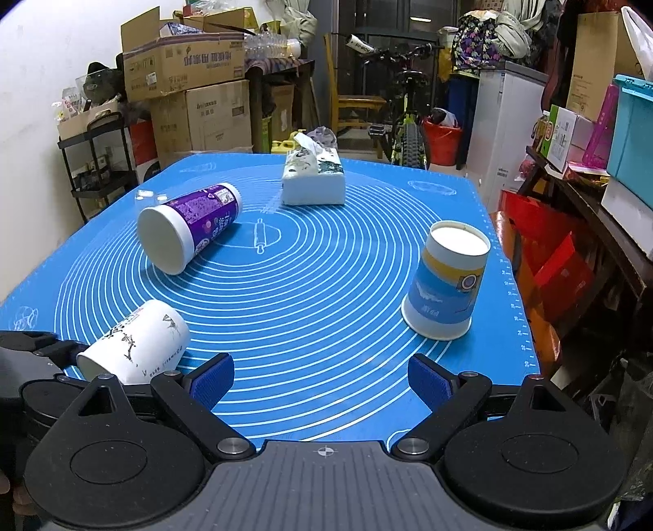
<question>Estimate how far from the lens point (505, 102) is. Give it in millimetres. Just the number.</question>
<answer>1022</answer>
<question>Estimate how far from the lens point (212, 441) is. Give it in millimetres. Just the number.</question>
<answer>58</answer>
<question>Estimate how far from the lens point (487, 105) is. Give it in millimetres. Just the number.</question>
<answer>1281</answer>
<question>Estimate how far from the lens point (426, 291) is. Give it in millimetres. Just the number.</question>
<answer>239</answer>
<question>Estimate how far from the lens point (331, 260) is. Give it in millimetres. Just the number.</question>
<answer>339</answer>
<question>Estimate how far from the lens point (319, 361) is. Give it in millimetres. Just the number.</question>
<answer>238</answer>
